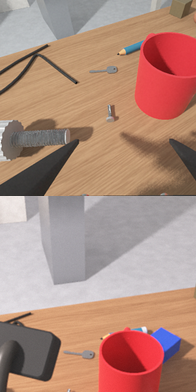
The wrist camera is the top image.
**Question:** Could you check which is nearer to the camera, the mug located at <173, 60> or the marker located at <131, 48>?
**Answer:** the mug

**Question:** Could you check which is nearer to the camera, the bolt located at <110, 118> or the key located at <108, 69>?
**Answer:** the bolt

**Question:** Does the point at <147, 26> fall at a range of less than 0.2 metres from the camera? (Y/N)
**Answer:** N

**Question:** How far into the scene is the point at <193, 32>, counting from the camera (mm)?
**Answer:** approximately 358 millimetres

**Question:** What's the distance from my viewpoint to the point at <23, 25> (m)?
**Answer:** approximately 1.792 metres

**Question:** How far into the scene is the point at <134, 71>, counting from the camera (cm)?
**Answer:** approximately 29.8 centimetres

